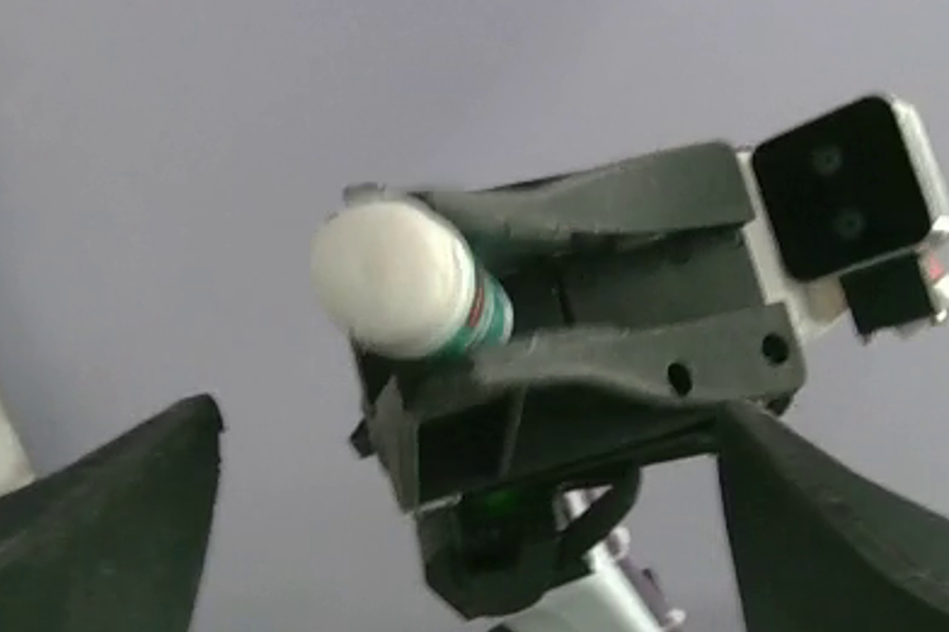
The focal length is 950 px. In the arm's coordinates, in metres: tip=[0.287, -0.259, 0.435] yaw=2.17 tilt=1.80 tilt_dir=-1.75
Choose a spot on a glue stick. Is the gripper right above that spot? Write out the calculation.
Glue stick: at (403, 286)
Spot straight below the gripper: (468, 420)
Offset right in the picture ≈ -0.023 m
Offset up in the picture ≈ -0.030 m (as if seen from straight overhead; perspective puts the point's pixel above the landing spot)
Picture right, in the arm's axes = (cos(yaw), sin(yaw)) = (cos(2.17), sin(2.17)) = (-0.564, 0.826)
Picture up, in the arm's axes = (-sin(yaw), cos(yaw)) = (-0.826, -0.564)
Move = offset right * picture right + offset up * picture up = -0.023 * (-0.564, 0.826) + (-0.030) * (-0.826, -0.564) = (0.038, -0.002) m
Goal = tip + move = (0.287, -0.259) + (0.038, -0.002) = (0.325, -0.261) m
Distance to move = sqrt(0.038^2 + (-0.002)^2) = 0.038 m
Lined up (within 0.02 m)? 0.038 >= 0.02, so no
